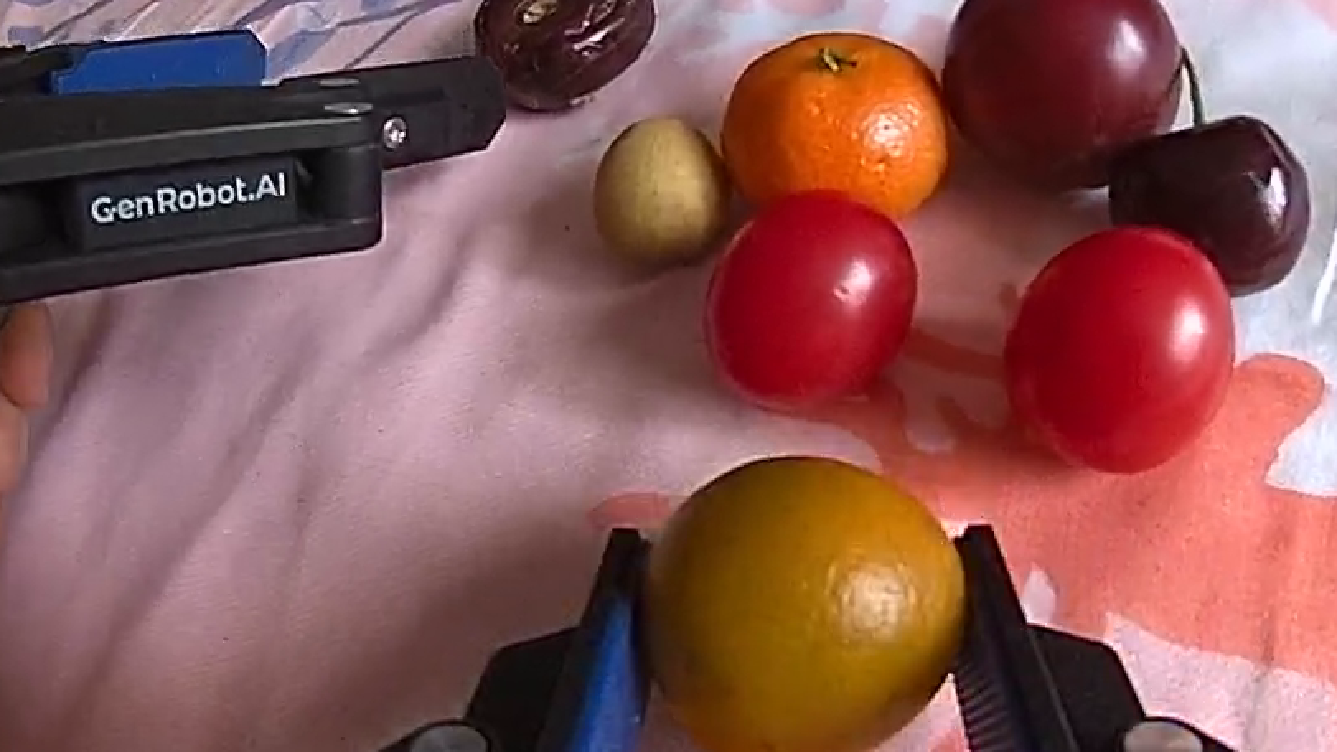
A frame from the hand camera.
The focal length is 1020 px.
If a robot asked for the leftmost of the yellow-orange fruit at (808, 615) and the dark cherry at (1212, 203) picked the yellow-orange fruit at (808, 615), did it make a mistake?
no
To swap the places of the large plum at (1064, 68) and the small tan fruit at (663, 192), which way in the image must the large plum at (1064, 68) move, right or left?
left
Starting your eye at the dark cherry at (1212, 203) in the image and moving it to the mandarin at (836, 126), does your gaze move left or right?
left
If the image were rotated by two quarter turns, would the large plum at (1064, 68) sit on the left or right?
left
